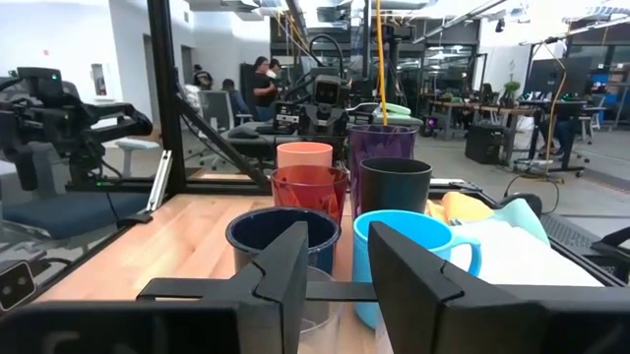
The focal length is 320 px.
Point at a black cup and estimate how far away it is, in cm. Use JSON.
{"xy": [395, 177], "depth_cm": 31.7}
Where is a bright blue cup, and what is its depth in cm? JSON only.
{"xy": [427, 231], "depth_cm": 30.3}
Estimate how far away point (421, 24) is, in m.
5.789
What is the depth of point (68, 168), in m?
0.789
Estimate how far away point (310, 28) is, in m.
5.308
